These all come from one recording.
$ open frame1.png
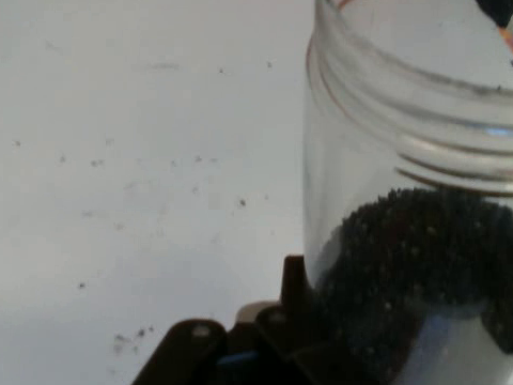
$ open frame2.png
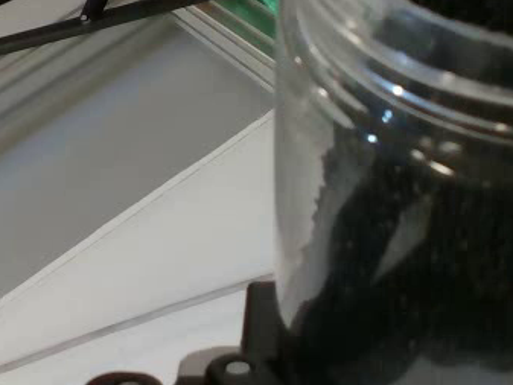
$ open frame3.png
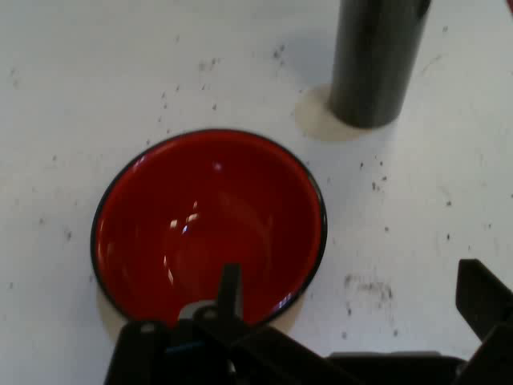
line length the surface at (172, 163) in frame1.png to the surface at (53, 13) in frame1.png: 24 centimeters.
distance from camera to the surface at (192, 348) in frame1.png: 13 centimeters.
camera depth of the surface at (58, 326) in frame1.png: 38 centimeters.
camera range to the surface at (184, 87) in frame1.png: 53 centimeters.
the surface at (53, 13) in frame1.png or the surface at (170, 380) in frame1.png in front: The surface at (170, 380) in frame1.png.
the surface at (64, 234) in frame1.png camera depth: 43 centimeters.
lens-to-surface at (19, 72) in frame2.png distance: 106 centimeters.
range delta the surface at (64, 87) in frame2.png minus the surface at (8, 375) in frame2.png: 28 centimeters.
